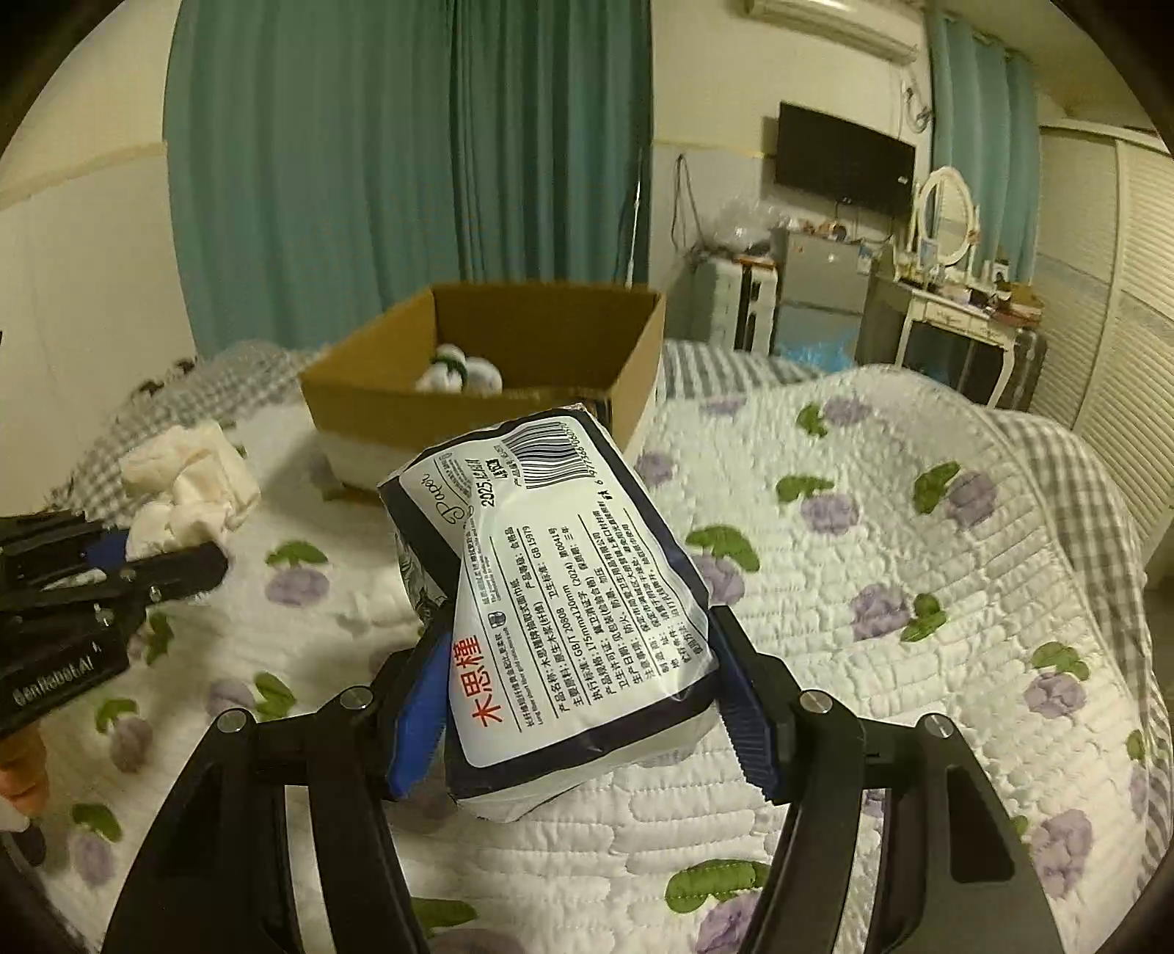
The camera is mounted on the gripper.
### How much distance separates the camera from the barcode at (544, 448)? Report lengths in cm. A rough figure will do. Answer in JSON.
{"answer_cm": 14}

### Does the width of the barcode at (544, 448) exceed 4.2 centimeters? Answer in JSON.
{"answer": false}

